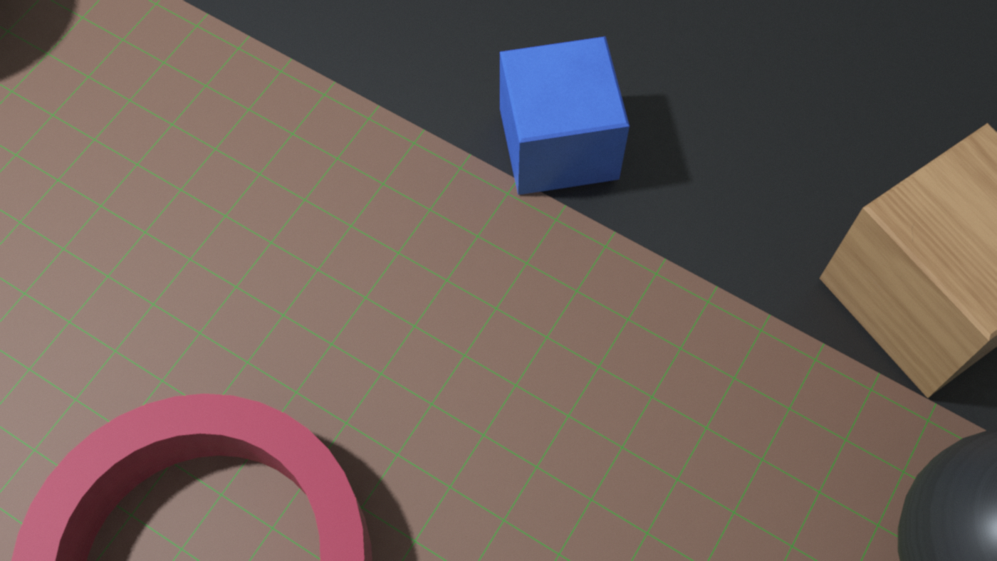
Camera-wise, the point at x=503, y=284 or the block near x=928, y=265, which is closer?
(a) the block near x=928, y=265 (b) the point at x=503, y=284
Answer: a
What is the Euclidean distance between the block near x=928, y=265 and the point at x=951, y=549?
(a) 57 mm (b) 83 mm
Answer: b
The point at x=951, y=549 or the point at x=859, y=235: which one is farther away from the camera?
(a) the point at x=951, y=549 (b) the point at x=859, y=235
Answer: b
